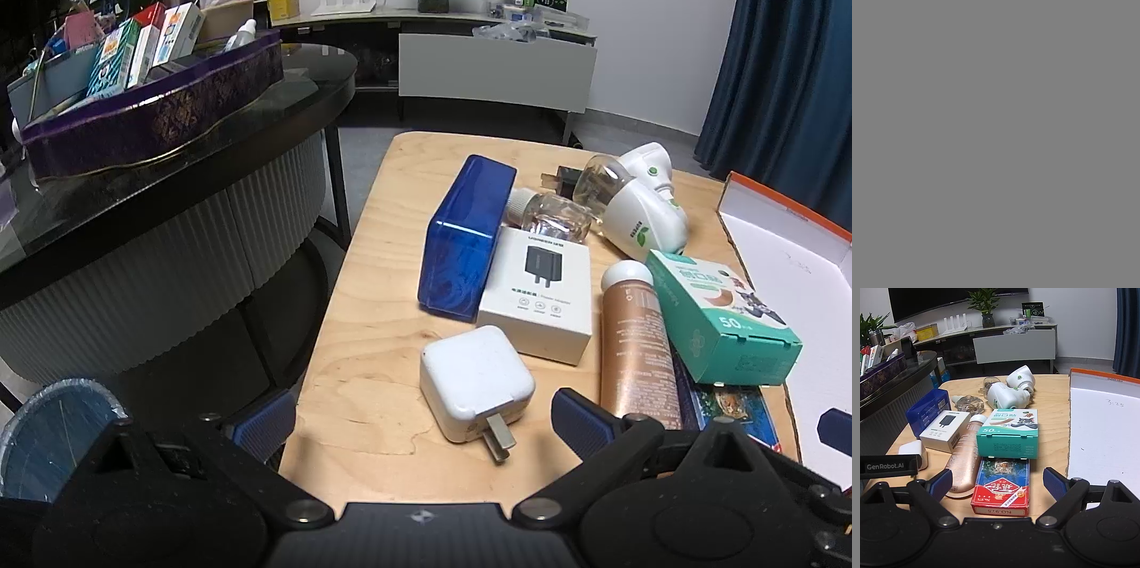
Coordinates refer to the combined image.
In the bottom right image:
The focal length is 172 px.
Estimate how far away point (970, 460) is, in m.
0.203
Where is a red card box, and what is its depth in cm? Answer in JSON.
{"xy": [1002, 488], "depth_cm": 16.9}
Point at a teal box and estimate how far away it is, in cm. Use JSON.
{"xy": [1008, 432], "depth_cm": 18.2}
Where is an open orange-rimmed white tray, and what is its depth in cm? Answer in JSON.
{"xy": [1112, 429], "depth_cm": 23.8}
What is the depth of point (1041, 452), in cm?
22.8
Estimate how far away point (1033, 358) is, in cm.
117.4
